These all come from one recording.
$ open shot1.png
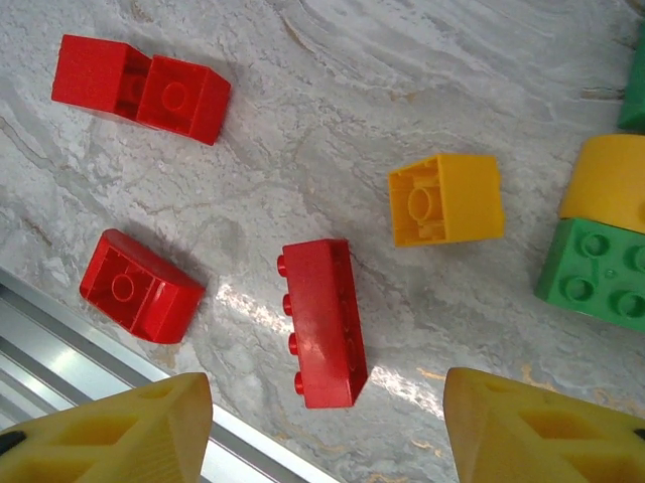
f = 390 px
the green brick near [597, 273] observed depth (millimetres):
134
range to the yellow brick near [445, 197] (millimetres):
137
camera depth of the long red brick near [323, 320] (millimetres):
148
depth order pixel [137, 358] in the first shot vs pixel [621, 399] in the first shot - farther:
pixel [137, 358] in the first shot
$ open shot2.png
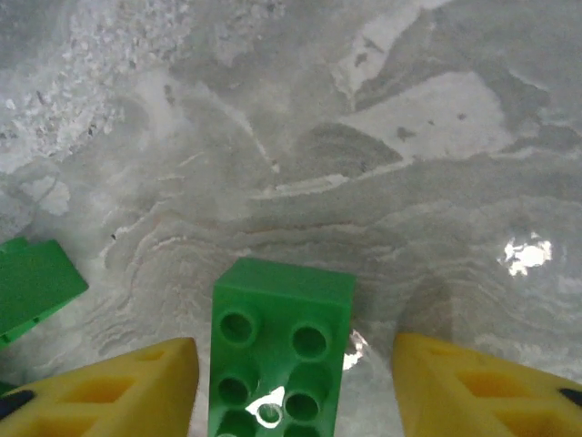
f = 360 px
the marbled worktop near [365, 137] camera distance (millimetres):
86
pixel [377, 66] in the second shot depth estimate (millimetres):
82
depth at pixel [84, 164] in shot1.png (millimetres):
221
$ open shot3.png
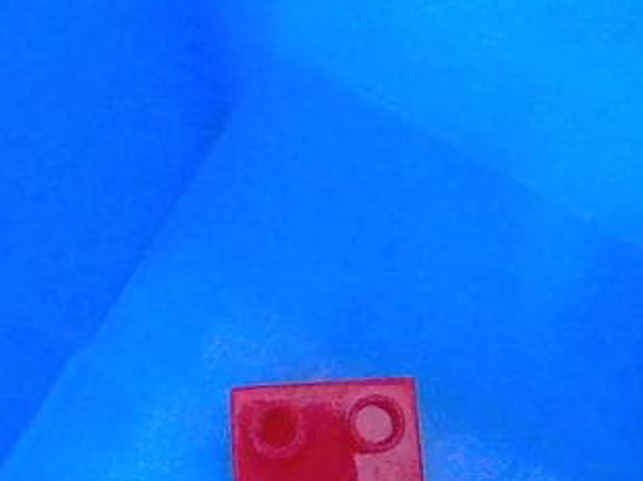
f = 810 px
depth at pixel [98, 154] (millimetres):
121
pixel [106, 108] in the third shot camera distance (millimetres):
117
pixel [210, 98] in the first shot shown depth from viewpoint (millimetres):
178
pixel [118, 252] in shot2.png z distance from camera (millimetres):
106
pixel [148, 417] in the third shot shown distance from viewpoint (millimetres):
150
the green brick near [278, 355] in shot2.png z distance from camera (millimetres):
81
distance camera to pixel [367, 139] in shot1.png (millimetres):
176
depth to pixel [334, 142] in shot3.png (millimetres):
167
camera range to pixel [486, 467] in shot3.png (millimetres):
151
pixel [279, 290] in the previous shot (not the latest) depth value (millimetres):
80
